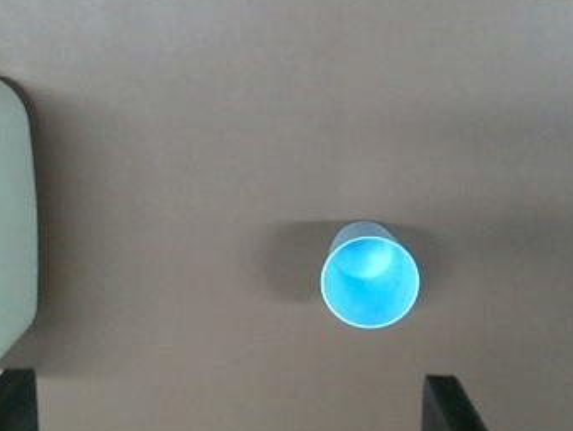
how far away is the spot at pixel (223, 132) from the camera in this shot
(Unit: cm)
57.6
Can you estimate how far the spot at pixel (325, 75) is from the spot at pixel (354, 384) in cm?
29.4
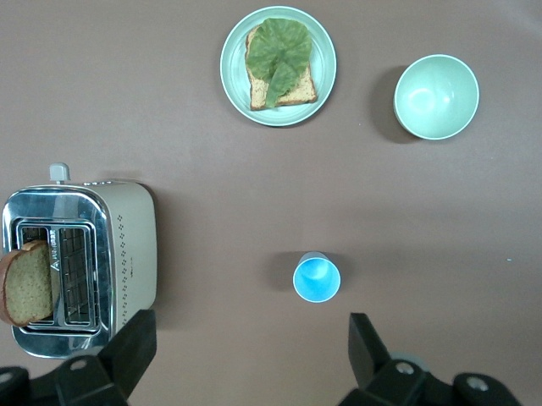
how far away is the spot at pixel (233, 356) from the camera in this shot
(Unit: cm)
64.8
Can you estimate how far the spot at pixel (372, 309) is from the spot at pixel (443, 214) in cm?
22.1
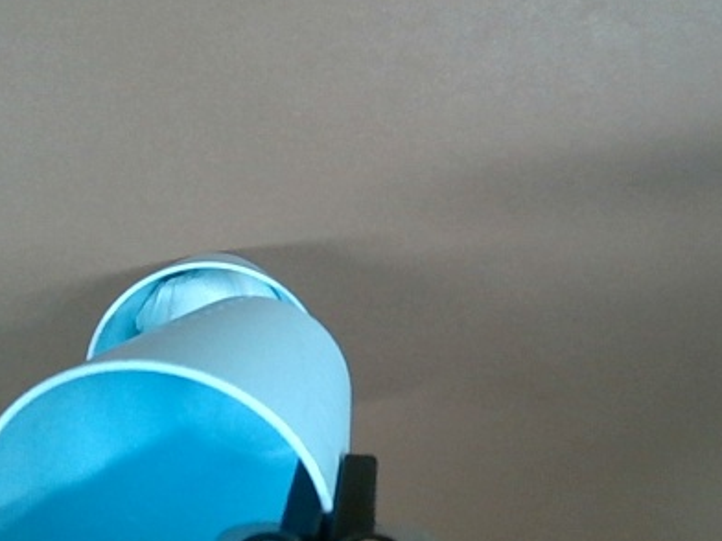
how far away is the spot at pixel (536, 254) from the camera in this shot
(Unit: cm)
32.6
Can you estimate how far the spot at pixel (536, 254) is from the spot at pixel (632, 92) in cm?
8.6
